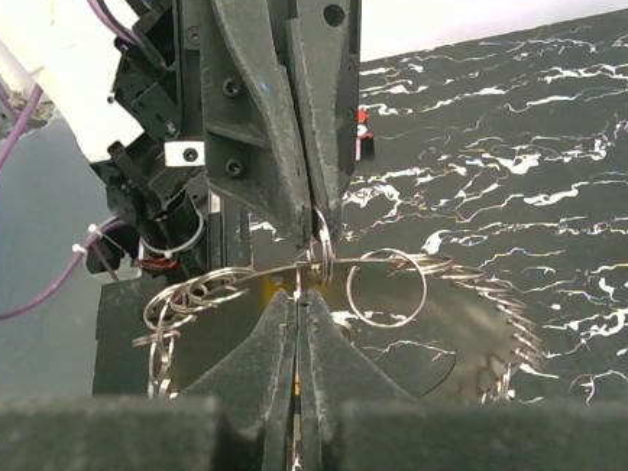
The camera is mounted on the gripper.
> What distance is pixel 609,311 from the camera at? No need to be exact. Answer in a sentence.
The range from the camera to pixel 609,311 is 47 centimetres.
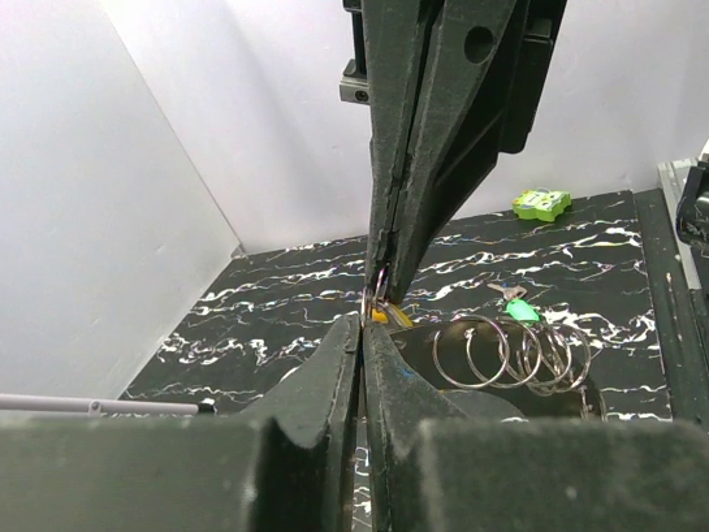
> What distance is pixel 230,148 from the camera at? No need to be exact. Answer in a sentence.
The range from the camera to pixel 230,148 is 89 centimetres.
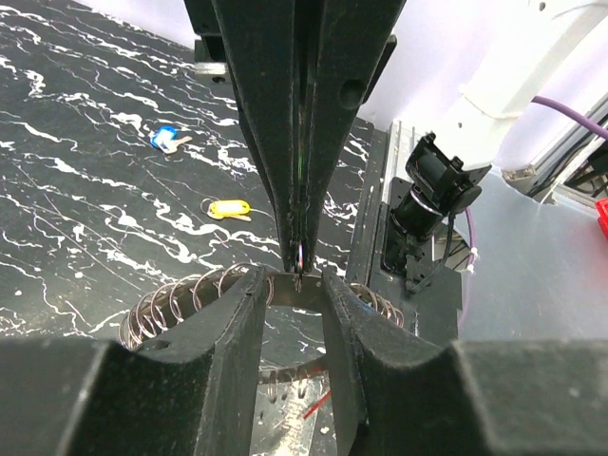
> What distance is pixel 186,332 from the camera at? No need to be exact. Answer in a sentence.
The range from the camera to pixel 186,332 is 8 centimetres.
